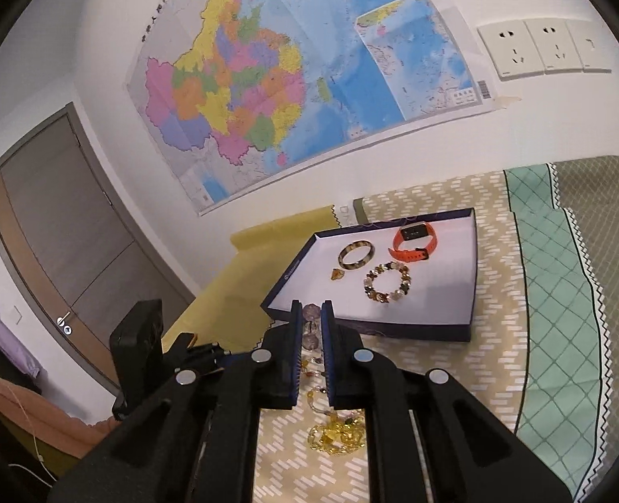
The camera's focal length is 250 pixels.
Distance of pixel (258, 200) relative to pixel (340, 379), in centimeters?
61.1 centimeters.
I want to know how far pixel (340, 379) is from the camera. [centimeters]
7.2 centimeters.
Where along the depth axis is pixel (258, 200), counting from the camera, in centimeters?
63.8 centimeters.
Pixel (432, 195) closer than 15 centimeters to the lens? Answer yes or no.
No.
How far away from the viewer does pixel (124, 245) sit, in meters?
1.213 meters.
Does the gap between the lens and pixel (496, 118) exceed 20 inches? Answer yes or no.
No.
